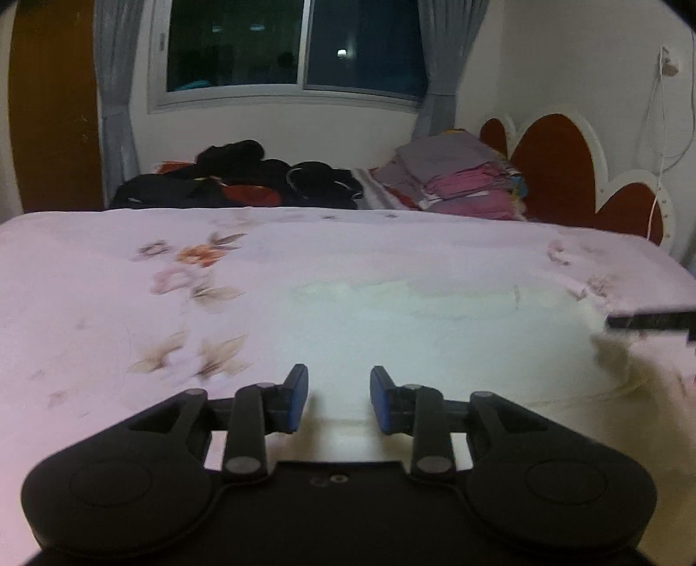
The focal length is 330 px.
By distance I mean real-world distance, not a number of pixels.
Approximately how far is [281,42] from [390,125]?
2.720ft

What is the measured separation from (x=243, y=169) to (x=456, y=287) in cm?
113.6

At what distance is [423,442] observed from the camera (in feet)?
0.233

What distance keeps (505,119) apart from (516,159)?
0.278 metres

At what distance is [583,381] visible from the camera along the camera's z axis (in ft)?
0.788

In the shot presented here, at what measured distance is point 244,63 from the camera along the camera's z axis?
1.422m

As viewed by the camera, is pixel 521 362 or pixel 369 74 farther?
pixel 369 74

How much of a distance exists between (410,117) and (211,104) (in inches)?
46.37

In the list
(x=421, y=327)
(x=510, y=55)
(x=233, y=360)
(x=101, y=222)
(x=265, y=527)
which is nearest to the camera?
(x=265, y=527)

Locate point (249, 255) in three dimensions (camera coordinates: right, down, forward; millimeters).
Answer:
(-104, -45, 356)

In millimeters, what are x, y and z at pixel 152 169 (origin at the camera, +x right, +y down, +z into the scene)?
(-1084, -722, 1531)

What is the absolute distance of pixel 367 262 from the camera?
37.5cm

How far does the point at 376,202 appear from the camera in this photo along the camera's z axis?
4.403ft

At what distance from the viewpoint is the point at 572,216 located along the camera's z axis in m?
1.132

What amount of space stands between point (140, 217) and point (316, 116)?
1536 millimetres

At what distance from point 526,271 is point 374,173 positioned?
4.831 ft

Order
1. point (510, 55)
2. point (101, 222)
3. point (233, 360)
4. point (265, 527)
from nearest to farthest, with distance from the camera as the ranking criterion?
1. point (265, 527)
2. point (233, 360)
3. point (101, 222)
4. point (510, 55)

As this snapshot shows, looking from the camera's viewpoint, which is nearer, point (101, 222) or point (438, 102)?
point (101, 222)

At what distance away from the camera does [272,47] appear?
1.398 m

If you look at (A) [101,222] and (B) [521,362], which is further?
(A) [101,222]

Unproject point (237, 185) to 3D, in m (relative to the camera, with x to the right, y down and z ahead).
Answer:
(-0.381, -0.402, 1.100)

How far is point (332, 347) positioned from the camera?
0.259 metres

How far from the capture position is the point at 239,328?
0.264 meters
